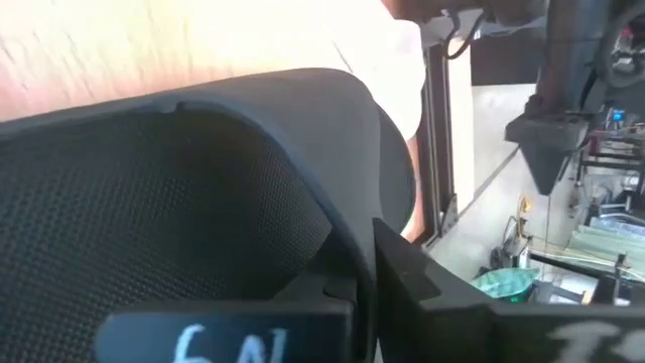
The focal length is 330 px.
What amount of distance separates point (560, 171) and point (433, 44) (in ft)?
0.82

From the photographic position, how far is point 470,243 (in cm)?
303.0

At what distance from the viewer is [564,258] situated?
12.918 ft

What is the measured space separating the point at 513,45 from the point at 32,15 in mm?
2463

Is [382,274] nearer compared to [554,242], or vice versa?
[382,274]

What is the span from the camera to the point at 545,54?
0.32 m

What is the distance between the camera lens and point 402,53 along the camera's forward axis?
393 mm

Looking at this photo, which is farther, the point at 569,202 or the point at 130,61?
the point at 569,202

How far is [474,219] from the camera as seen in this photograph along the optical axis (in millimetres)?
2986

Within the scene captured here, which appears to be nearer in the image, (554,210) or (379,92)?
(379,92)

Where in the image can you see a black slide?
(203, 203)

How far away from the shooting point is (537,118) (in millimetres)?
309

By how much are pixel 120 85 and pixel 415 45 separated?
1.061 ft

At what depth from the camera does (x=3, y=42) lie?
185 mm

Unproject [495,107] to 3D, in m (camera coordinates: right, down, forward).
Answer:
(1.533, -0.645, 2.842)

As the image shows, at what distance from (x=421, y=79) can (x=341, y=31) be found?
13.2 centimetres

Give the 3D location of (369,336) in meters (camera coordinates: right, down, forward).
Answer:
(0.011, 0.035, 0.073)

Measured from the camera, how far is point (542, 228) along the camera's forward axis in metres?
4.25
